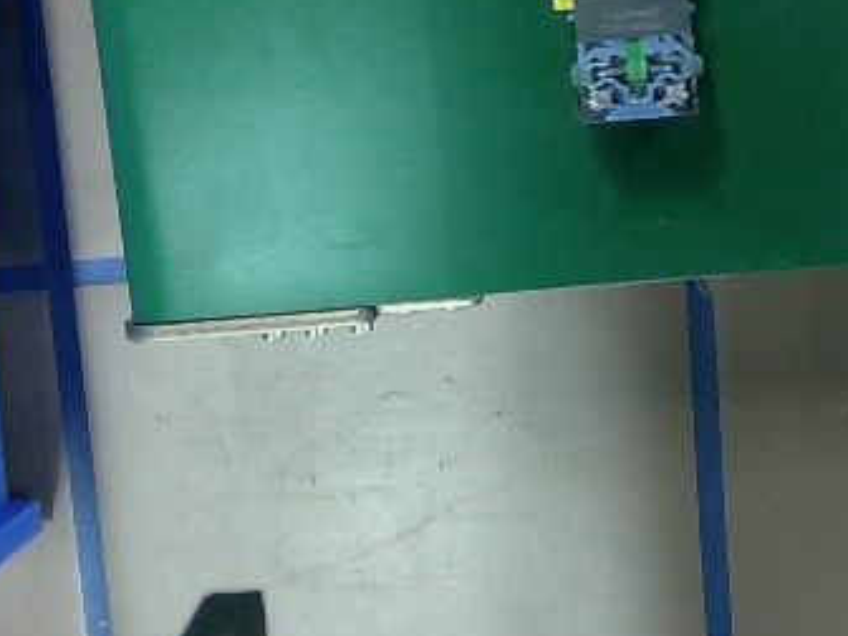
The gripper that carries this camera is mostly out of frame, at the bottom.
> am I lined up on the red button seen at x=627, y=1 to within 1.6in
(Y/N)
N
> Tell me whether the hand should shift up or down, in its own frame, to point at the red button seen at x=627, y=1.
Go up.
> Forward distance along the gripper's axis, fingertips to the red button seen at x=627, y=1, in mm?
Around 192mm to go.
